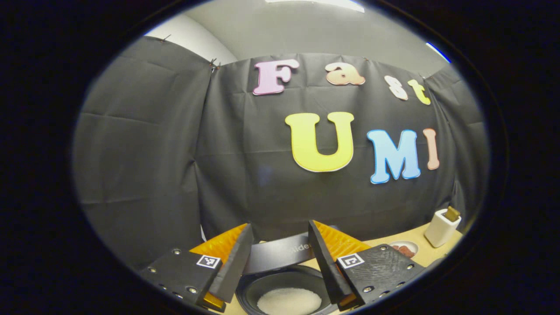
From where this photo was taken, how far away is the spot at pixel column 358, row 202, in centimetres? 57.1 cm
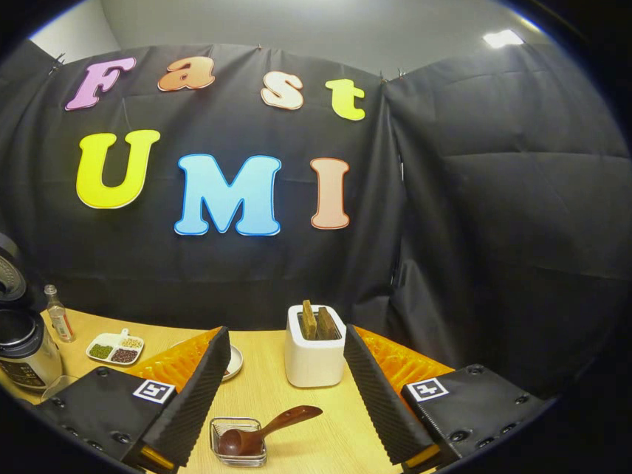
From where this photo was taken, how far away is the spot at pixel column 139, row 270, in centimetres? 61.4 cm
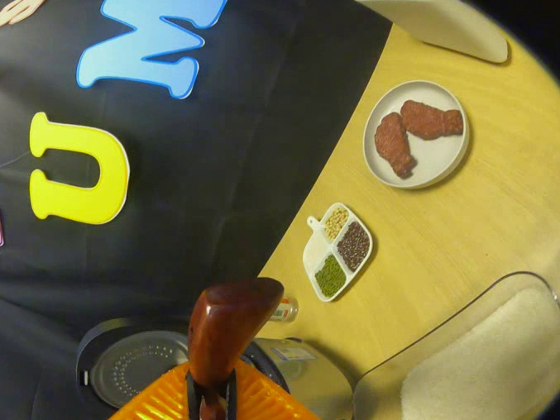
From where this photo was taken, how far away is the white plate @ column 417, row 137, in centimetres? 37.9 cm
